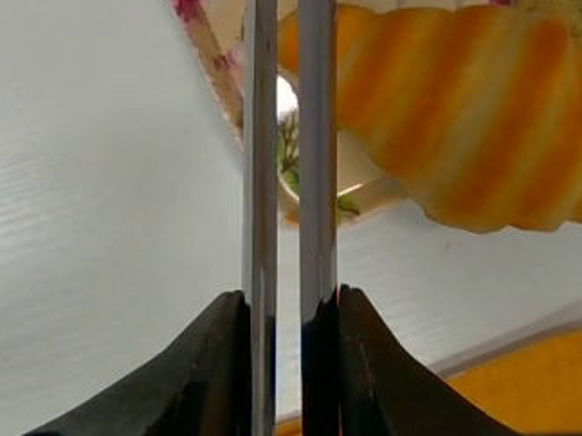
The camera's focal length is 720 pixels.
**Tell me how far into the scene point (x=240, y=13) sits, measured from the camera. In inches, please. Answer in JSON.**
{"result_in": 10.6}

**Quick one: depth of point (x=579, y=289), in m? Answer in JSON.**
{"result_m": 0.309}

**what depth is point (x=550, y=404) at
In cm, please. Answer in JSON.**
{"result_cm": 30.2}

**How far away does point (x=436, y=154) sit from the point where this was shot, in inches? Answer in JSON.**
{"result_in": 9.2}

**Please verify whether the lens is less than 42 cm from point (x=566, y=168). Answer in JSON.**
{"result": true}

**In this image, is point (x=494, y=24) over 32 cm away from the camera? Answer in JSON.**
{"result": false}

